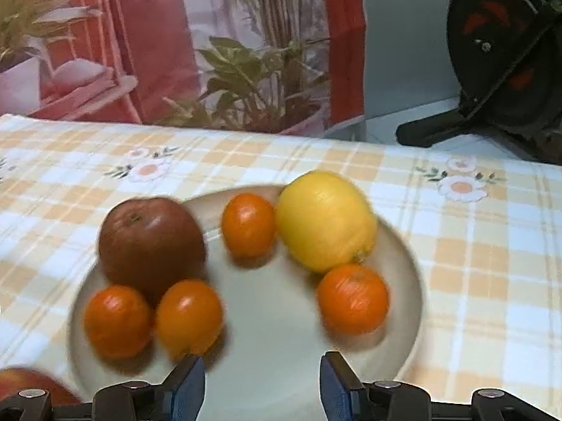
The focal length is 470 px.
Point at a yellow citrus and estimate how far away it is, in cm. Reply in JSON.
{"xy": [327, 225], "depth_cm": 25.0}
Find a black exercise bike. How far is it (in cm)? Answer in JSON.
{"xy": [521, 11], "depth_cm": 92.0}
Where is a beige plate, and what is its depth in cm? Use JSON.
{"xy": [260, 411], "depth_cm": 22.0}
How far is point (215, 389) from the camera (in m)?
0.233
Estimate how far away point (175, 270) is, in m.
0.252
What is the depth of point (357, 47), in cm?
92.3
